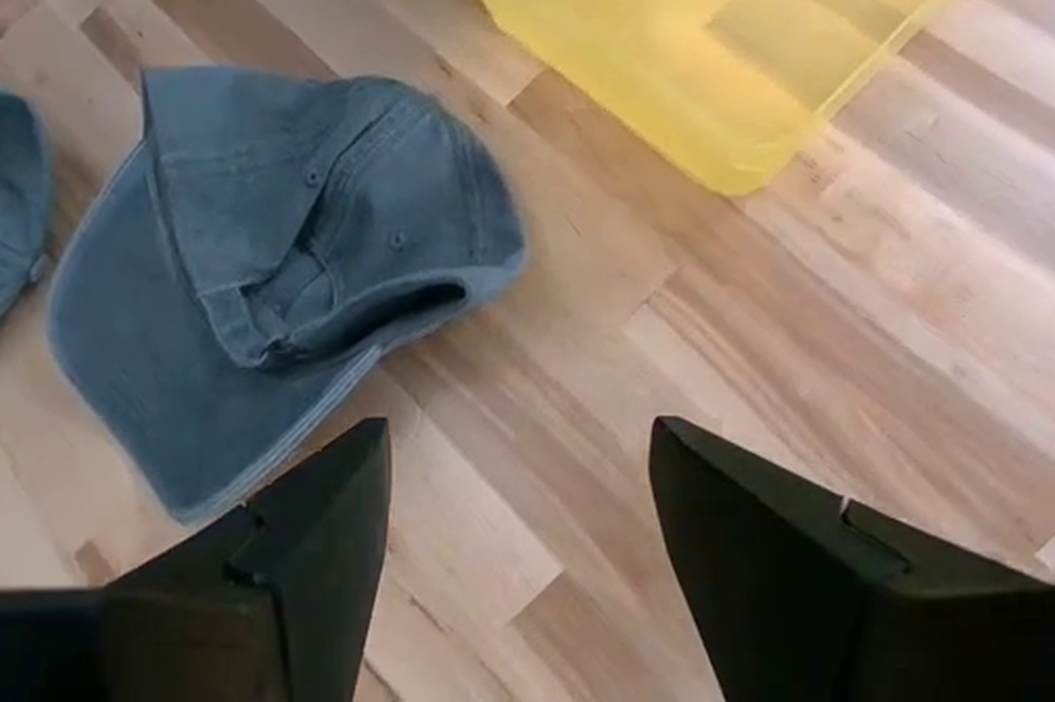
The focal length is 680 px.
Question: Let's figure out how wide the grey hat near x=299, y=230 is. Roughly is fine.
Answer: 23 cm.

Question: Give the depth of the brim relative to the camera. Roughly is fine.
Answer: 32 cm.

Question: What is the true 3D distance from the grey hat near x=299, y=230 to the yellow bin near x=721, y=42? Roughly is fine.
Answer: 22 cm.

